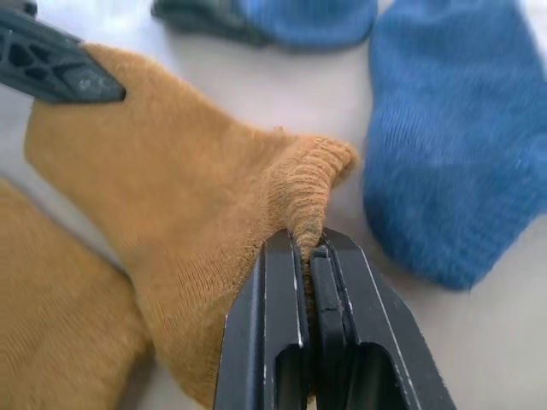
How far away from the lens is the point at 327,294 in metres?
0.066

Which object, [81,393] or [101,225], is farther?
[101,225]

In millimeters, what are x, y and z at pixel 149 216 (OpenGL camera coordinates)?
(-43, -4, -122)

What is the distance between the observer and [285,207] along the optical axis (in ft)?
0.310

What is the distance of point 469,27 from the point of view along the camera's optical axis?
0.163 meters

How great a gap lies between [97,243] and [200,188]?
0.171 feet

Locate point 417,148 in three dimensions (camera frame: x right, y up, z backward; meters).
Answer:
(0.057, 0.022, -0.127)

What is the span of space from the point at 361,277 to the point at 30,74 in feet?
0.520

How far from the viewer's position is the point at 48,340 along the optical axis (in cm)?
11.1

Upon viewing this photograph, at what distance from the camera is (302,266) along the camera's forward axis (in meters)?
0.078

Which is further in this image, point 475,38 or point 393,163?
point 475,38

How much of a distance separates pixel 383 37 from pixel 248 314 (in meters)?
0.172

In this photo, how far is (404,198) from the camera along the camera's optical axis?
117mm

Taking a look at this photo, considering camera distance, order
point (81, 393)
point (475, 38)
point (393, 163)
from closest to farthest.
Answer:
point (81, 393) < point (393, 163) < point (475, 38)

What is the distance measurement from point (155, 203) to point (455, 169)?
0.366ft

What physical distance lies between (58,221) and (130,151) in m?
0.050

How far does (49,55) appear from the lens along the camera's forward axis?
141 mm

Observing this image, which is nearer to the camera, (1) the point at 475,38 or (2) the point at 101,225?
(2) the point at 101,225

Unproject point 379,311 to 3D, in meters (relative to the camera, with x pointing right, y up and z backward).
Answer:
(0.021, -0.020, -0.062)

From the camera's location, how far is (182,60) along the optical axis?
19.5 centimetres

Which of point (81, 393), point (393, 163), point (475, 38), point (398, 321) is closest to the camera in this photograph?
point (398, 321)

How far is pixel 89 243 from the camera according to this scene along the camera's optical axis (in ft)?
0.453

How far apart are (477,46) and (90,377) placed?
21.1 centimetres
